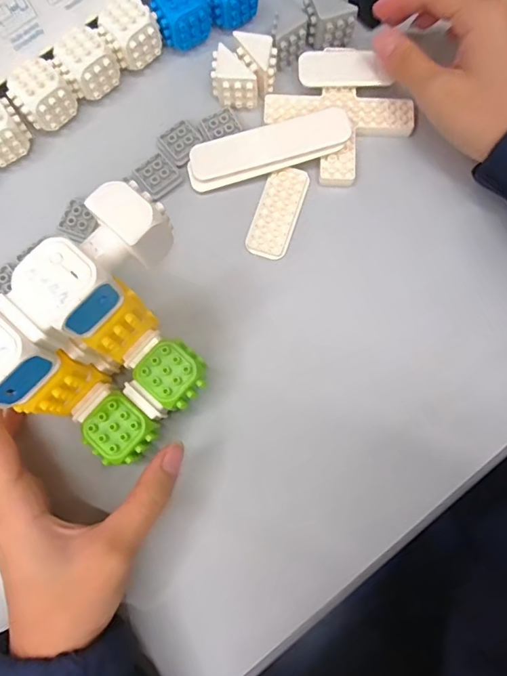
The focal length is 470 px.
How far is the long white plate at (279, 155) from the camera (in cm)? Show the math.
Edge pixels: (188, 172), (352, 125)
Real size ~ 11.5 cm
Apparent size = sqrt((352 - 188)**2 + (172 - 125)**2) = 171 px
Distance = focal length * real size / apparent size = 470 * 11.5 / 171 = 31.6 cm
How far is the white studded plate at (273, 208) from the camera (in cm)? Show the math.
Edge pixels: (293, 168), (261, 257)
Real size ~ 6.4 cm
Apparent size = sqrt((293 - 261)**2 + (257 - 168)**2) = 95 px
Distance = focal length * real size / apparent size = 470 * 6.4 / 95 = 31.7 cm
